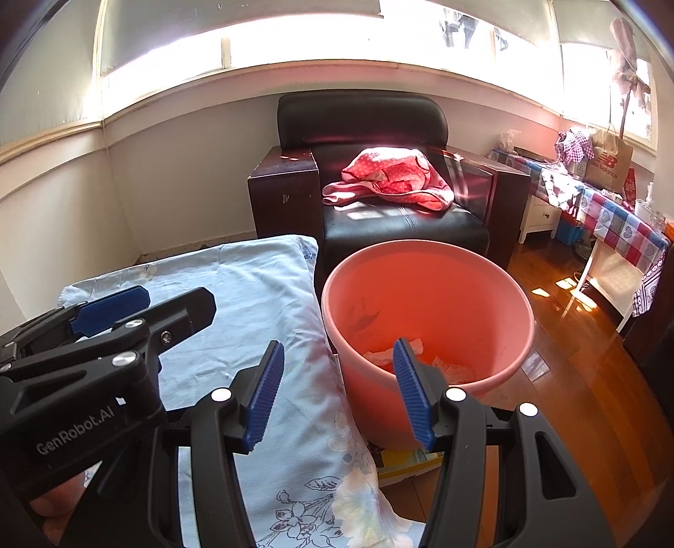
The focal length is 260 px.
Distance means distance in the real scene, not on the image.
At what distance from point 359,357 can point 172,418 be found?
0.477ft

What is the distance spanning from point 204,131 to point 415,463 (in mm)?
1450

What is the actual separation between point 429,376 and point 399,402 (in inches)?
4.79

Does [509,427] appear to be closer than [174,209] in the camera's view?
Yes

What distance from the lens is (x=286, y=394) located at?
0.201m

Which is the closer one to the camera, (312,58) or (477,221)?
(477,221)

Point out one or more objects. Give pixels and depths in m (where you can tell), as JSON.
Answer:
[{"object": "checked cover", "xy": [619, 224]}, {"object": "floor", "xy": [581, 337]}, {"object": "black armchair", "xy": [378, 211], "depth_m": 0.814}, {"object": "bucket", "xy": [421, 253], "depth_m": 0.336}, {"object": "red dotted cloth", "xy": [391, 177], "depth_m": 0.901}, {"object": "paper bag", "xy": [606, 165]}]

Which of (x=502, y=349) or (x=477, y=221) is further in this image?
(x=477, y=221)

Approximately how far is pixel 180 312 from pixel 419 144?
124.6 cm

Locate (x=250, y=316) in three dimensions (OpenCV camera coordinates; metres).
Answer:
(-0.104, 0.046, 0.294)

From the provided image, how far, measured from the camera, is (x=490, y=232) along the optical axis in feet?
2.526

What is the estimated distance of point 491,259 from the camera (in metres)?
0.837

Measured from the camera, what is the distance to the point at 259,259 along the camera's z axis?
383mm

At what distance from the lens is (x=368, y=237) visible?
72.4 cm

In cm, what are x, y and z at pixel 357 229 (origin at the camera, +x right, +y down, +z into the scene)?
(5.5, -13.9, 73.3)

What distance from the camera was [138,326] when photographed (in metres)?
0.067

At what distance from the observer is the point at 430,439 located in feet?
0.205

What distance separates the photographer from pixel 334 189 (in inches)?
35.33
